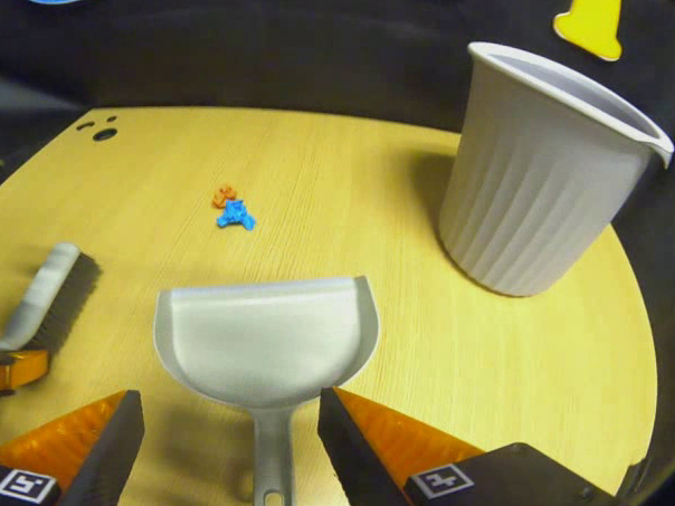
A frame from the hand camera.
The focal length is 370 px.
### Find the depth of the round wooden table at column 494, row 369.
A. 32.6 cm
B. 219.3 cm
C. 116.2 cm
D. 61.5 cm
A.

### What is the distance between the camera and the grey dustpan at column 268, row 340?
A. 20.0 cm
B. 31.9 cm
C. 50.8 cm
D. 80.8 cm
B.

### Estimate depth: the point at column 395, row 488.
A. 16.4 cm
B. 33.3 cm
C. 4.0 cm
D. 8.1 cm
D.

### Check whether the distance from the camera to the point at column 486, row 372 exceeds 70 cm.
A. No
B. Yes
A.

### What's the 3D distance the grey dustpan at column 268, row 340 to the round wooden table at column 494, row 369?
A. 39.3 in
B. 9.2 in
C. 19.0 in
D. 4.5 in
B.

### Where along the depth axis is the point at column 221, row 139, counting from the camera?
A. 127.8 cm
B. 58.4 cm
B.

